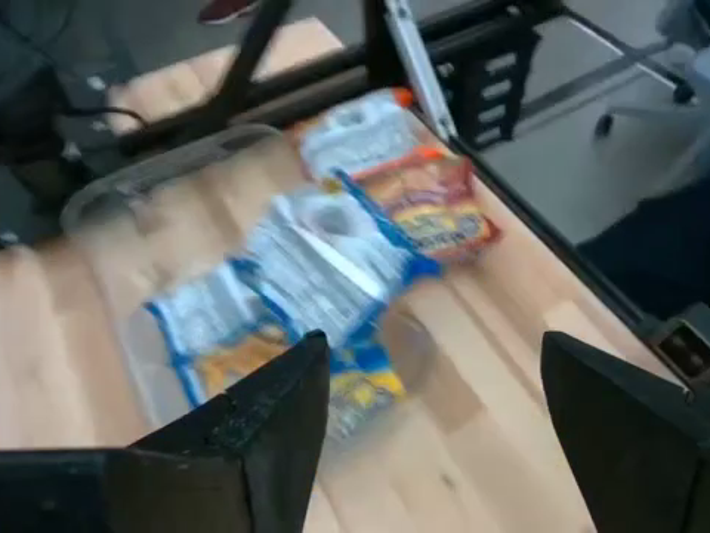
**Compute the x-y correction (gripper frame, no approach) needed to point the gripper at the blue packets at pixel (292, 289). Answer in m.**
0.081 m left / 0.069 m down

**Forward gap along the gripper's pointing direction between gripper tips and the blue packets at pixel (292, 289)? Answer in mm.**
approx. 209 mm

